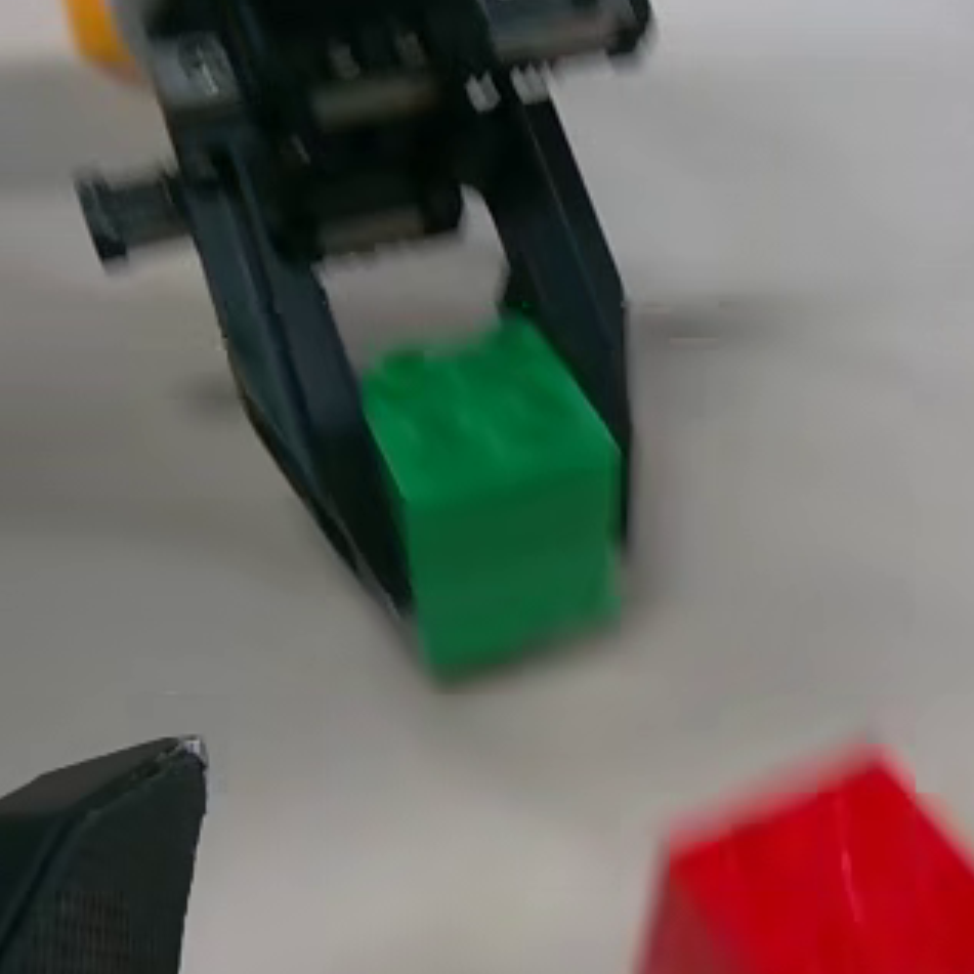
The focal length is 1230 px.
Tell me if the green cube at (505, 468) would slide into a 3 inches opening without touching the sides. yes
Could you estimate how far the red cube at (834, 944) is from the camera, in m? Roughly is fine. Roughly 0.12 meters from the viewpoint.
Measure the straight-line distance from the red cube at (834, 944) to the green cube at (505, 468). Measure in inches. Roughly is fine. Roughly 3 inches.
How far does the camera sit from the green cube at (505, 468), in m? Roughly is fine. It's 0.16 meters away.
